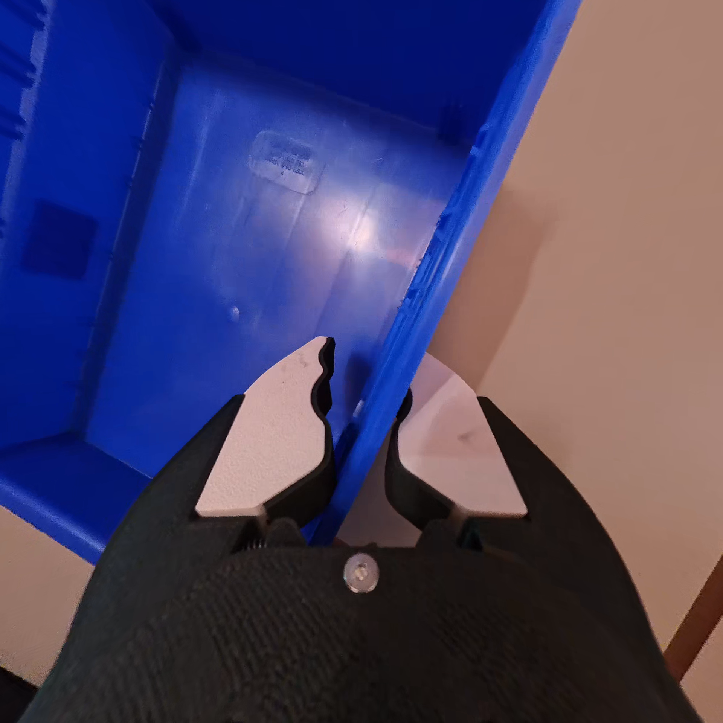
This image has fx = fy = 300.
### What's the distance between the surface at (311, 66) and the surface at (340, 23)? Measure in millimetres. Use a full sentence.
The surface at (340, 23) lies at a distance from the surface at (311, 66) of about 33 mm.

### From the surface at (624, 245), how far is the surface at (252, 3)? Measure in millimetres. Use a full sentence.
The 3D distance between the surface at (624, 245) and the surface at (252, 3) comes to 208 mm.

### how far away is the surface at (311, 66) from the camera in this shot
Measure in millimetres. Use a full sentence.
The surface at (311, 66) appears at a camera distance of 150 mm.

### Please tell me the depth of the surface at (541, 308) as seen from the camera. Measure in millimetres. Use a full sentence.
Seen from the camera, the surface at (541, 308) lies at a depth of 165 mm.

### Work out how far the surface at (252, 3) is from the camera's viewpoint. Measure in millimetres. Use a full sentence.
In camera coordinates, the surface at (252, 3) has a depth of 132 mm.

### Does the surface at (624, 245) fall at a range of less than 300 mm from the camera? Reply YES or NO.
YES

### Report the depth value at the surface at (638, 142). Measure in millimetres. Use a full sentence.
The depth of the surface at (638, 142) is 150 mm.

